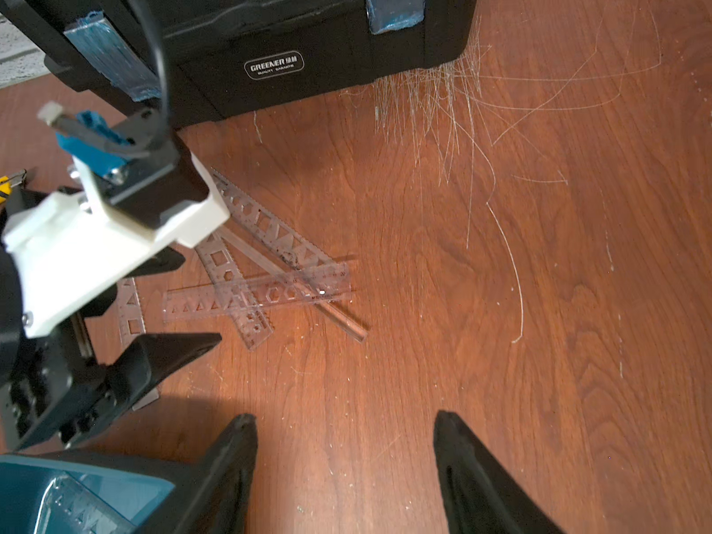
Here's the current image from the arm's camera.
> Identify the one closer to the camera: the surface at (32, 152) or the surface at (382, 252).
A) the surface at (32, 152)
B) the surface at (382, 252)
B
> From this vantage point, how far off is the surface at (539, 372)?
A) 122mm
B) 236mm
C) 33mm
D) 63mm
B
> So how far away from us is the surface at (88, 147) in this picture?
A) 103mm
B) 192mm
A
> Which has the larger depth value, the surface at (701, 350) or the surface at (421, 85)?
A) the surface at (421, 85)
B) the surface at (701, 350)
A
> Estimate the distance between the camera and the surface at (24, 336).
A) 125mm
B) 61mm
A
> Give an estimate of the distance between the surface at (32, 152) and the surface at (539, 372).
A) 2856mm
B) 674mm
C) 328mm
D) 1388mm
B
